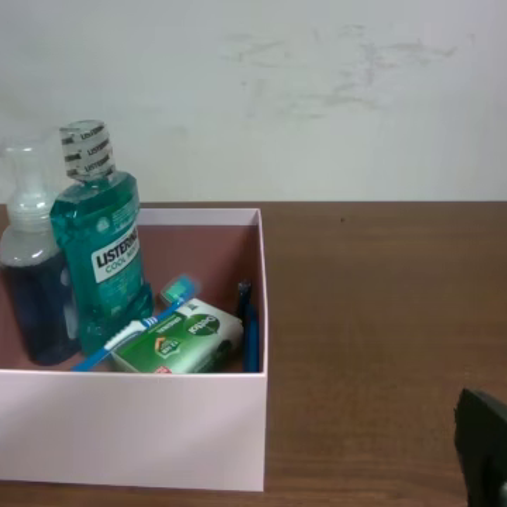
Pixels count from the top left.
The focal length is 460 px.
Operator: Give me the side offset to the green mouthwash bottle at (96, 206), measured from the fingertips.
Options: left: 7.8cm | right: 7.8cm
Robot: left: 7.8cm
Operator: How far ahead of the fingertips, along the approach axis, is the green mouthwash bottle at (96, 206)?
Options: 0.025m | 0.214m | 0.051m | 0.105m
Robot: 0.214m
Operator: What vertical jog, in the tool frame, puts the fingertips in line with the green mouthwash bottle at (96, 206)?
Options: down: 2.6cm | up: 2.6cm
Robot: down: 2.6cm
